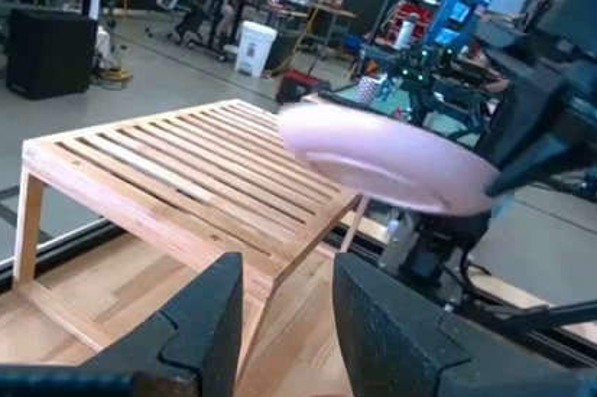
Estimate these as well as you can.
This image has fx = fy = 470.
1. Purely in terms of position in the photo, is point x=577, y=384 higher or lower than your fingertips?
lower
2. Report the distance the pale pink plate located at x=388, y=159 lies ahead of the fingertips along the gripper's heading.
20.5 centimetres
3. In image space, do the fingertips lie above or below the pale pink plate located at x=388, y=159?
below
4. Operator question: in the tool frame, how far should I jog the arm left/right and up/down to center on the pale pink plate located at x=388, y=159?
right 8.0 centimetres; down 3.0 centimetres
